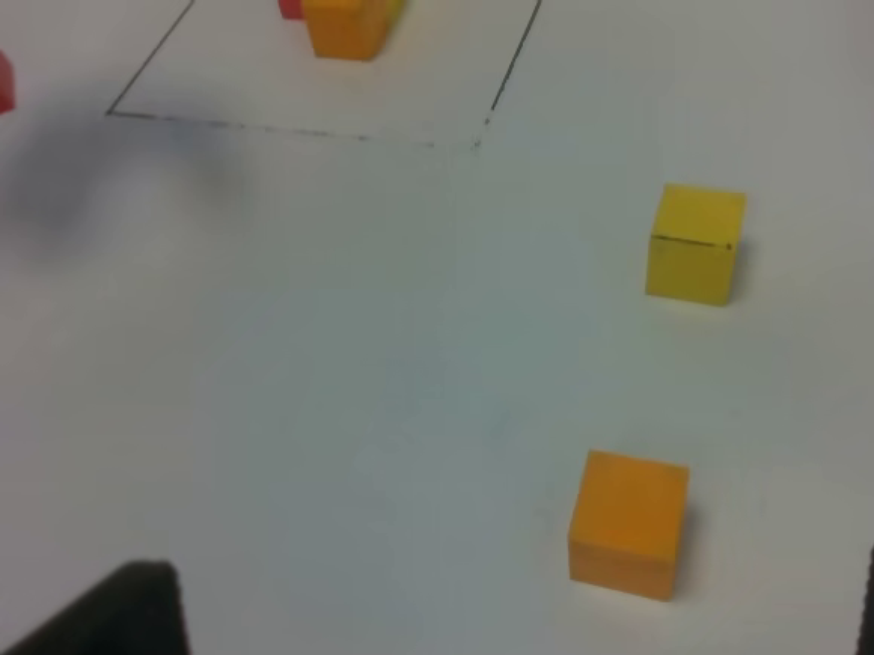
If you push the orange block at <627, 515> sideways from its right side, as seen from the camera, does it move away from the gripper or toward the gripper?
Toward the gripper.
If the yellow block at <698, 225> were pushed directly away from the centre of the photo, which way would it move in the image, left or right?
Right.
